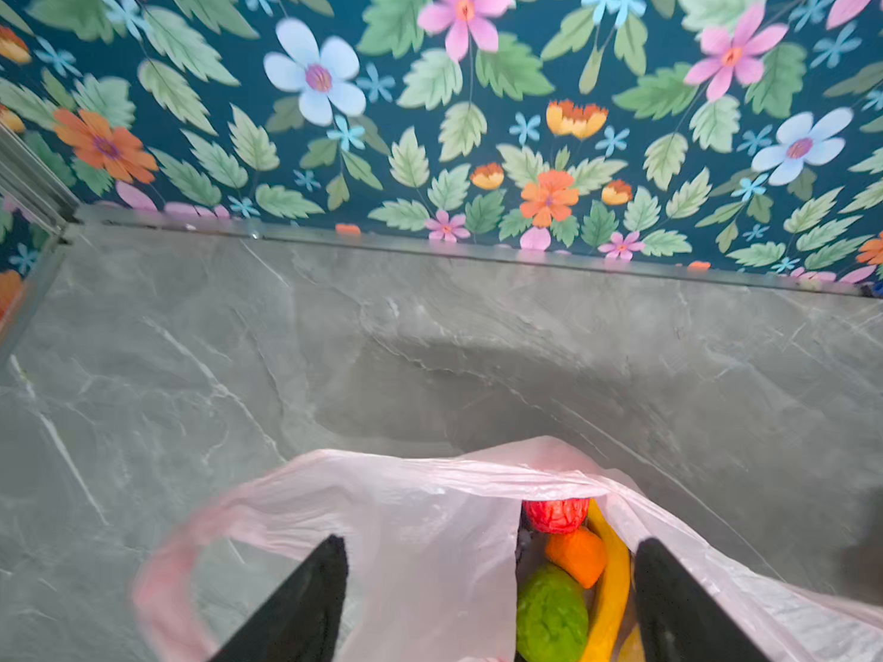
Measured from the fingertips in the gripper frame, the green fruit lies 5.1 centimeters to the right, 24.1 centimeters down and 13.4 centimeters forward.
